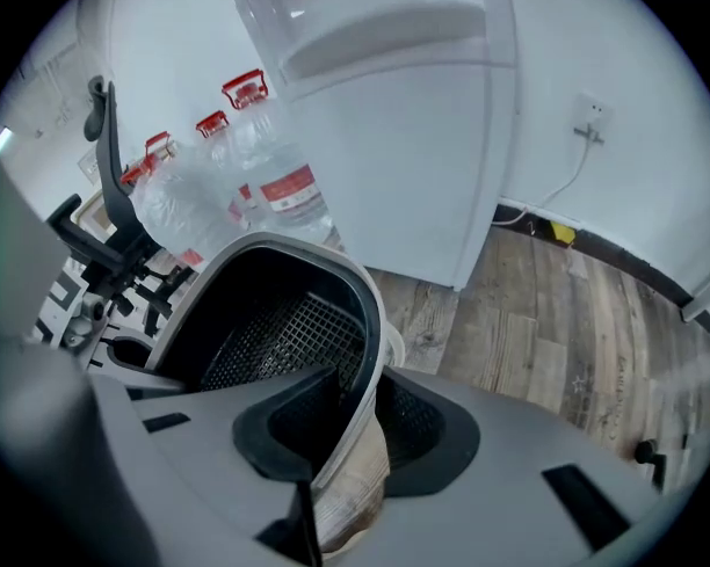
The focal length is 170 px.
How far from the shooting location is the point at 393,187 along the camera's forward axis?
230 millimetres

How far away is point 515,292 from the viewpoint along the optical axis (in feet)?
1.103

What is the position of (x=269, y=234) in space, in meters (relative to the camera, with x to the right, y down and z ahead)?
(-0.075, -0.043, 0.142)

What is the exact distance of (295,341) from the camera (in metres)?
0.155

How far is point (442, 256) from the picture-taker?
0.992ft

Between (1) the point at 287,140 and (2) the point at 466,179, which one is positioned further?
(1) the point at 287,140

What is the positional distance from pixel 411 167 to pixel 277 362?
0.270m

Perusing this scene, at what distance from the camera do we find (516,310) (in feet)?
1.049

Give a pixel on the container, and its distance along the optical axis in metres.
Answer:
(282,315), 0.162 metres

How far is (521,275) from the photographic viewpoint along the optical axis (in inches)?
13.74

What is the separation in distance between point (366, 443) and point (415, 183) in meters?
0.456

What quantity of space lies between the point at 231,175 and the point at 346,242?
16.52 inches

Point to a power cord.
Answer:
(562, 188)

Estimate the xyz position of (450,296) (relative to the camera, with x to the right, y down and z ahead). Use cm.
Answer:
(22.5, 3.1, 38.1)

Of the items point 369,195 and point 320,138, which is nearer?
point 320,138

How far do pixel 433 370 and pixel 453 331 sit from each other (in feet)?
0.311

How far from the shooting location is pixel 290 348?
15.4cm

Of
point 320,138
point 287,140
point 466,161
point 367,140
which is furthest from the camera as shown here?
point 287,140

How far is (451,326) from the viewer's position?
0.348 m
